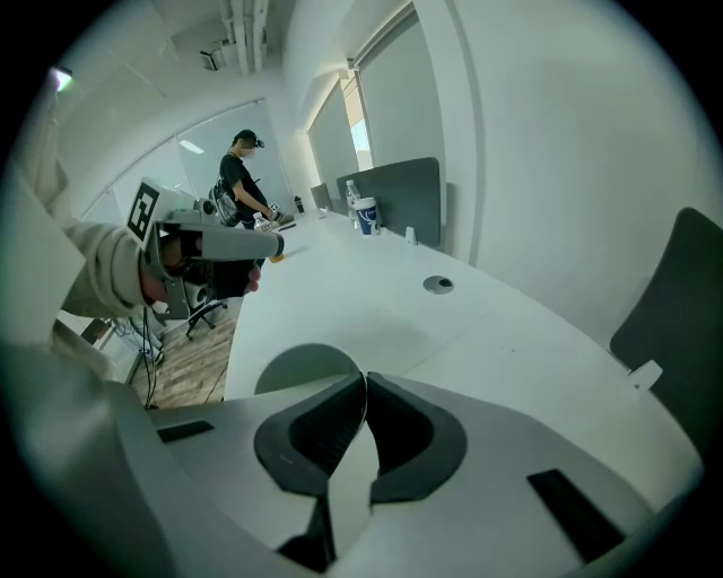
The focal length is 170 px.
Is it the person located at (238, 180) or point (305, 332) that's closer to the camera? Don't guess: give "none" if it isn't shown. Point (305, 332)
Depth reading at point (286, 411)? ~6.0 centimetres
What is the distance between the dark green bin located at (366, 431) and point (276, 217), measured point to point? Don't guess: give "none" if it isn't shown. none
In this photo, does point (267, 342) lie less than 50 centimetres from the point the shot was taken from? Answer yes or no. Yes
